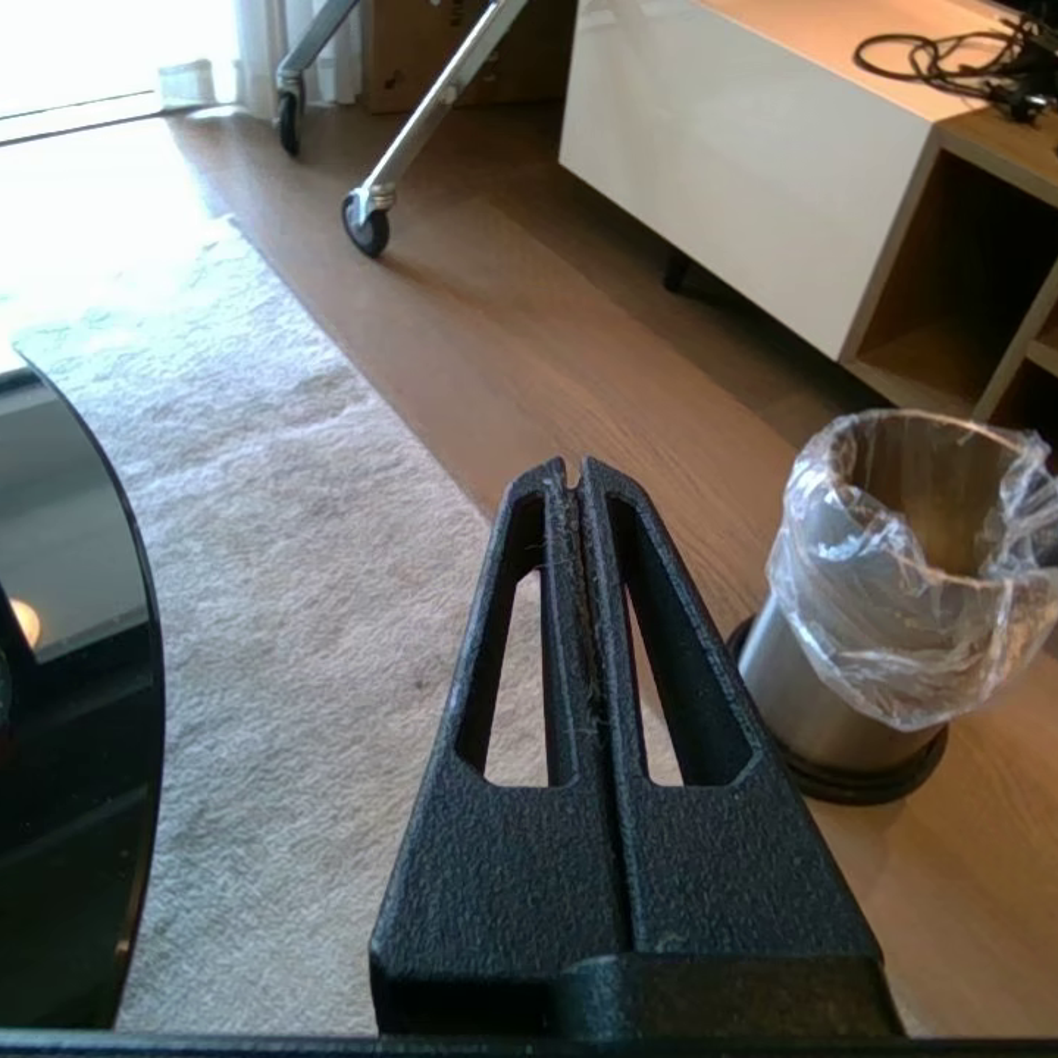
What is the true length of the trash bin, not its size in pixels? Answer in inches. 14.3in
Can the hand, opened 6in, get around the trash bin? nope
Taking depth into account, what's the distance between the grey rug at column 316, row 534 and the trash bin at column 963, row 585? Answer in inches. 26.7in
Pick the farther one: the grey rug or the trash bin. the grey rug
